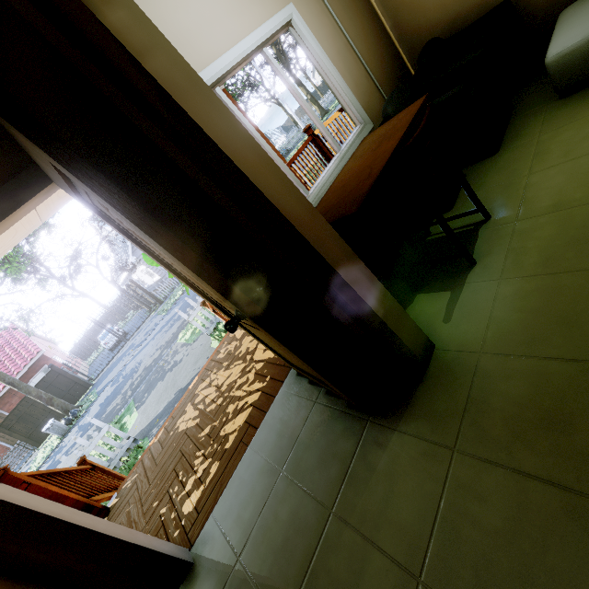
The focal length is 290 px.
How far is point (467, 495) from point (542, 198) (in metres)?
1.83

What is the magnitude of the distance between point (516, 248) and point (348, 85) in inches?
102

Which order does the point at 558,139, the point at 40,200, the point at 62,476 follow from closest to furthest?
the point at 40,200 → the point at 558,139 → the point at 62,476

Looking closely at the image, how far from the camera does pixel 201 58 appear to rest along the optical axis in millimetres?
2295

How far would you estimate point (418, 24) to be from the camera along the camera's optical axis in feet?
11.8

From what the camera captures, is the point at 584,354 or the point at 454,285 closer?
the point at 584,354

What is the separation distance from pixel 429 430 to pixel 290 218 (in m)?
1.22

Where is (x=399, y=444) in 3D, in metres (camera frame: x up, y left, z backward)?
(-0.76, -0.54, -1.51)

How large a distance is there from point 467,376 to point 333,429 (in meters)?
0.85

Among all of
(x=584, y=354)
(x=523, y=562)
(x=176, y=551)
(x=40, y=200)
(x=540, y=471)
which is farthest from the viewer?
(x=176, y=551)

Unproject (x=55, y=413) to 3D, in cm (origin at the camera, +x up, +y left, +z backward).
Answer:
(-711, 1425, -1758)

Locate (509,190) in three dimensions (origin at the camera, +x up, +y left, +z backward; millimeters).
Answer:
(766, -1576, -2160)

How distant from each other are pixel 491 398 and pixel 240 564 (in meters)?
1.66

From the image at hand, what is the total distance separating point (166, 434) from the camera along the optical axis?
362cm

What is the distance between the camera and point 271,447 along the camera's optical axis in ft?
7.08

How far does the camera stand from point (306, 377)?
2406mm

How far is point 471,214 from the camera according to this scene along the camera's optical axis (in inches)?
85.0

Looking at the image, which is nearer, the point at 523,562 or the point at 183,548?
the point at 523,562

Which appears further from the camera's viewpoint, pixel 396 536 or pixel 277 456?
pixel 277 456

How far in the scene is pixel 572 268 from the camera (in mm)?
1470

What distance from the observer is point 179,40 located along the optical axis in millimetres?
2211

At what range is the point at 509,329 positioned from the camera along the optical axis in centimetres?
150

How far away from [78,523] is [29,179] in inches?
76.7
